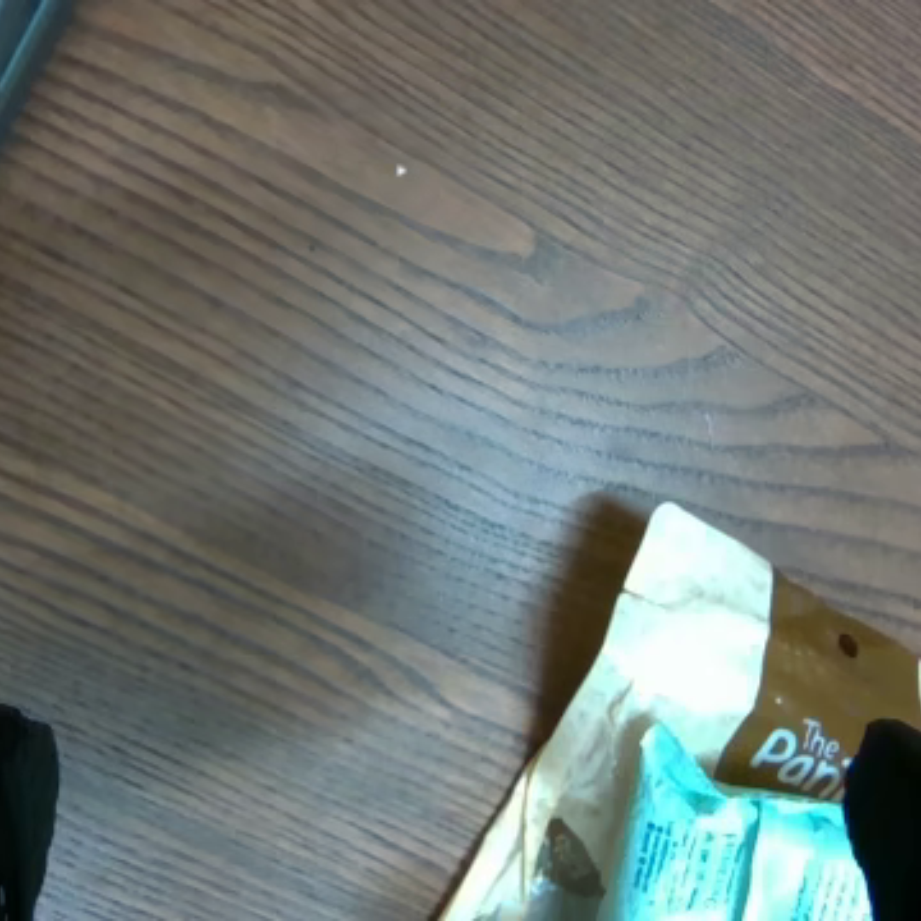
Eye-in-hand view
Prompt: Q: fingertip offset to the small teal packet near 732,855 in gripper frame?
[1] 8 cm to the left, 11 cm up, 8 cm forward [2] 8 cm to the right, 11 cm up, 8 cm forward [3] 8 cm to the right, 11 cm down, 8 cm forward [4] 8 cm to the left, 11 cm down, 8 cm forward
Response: [3] 8 cm to the right, 11 cm down, 8 cm forward

